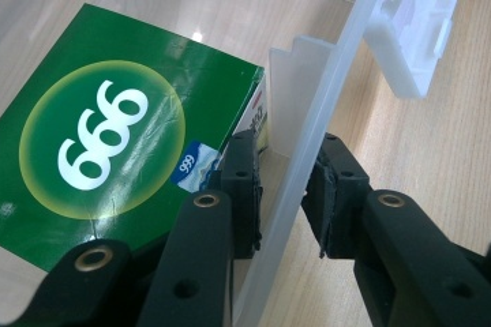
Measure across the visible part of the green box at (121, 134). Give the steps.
Actual size ≈ 8.4 cm
Edge pixels: (27, 260), (192, 41)
Size in the image = √((192 − 27)² + (260 − 41)²) = 274 px
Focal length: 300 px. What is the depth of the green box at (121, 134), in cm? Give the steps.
Depth = focal length × actual size / size in the image = 300 × 8.4 / 274 = 9.2 cm
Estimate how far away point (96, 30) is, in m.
0.10
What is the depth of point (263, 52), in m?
0.20
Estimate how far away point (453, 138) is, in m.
0.18
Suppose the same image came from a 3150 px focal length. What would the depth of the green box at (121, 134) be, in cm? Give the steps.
Depth = focal length × actual size / size in the image = 3150 × 8.4 / 274 = 96.6 cm
